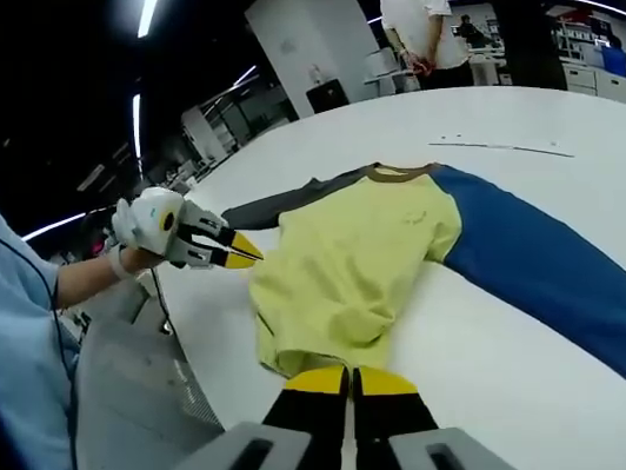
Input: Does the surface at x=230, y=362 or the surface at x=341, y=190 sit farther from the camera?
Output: the surface at x=341, y=190
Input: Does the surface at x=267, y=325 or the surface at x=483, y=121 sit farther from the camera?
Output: the surface at x=483, y=121
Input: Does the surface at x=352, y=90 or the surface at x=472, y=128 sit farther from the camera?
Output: the surface at x=352, y=90
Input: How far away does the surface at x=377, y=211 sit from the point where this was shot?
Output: 33.4 centimetres
